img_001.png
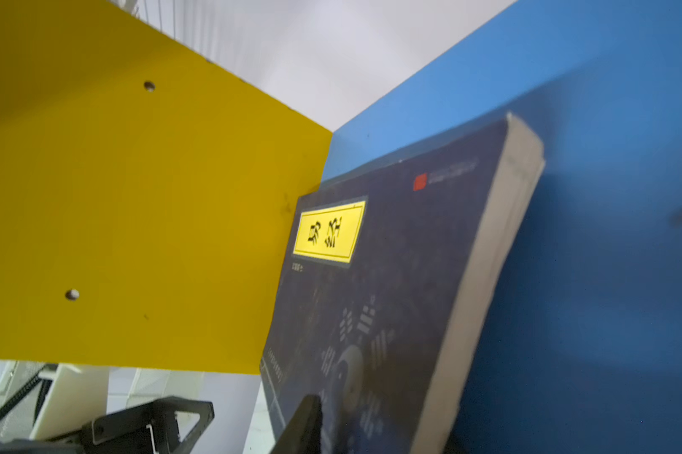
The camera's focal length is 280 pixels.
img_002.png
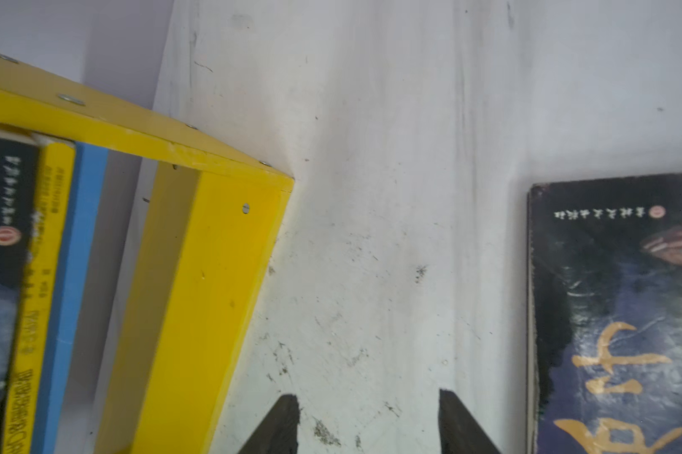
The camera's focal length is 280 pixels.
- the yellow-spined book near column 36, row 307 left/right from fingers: 16 cm to the left
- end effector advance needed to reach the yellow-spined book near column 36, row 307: 5 cm
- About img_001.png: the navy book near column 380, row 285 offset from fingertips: 1 cm to the right, then 4 cm up, then 1 cm forward
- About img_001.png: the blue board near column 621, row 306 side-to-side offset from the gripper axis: 6 cm to the right
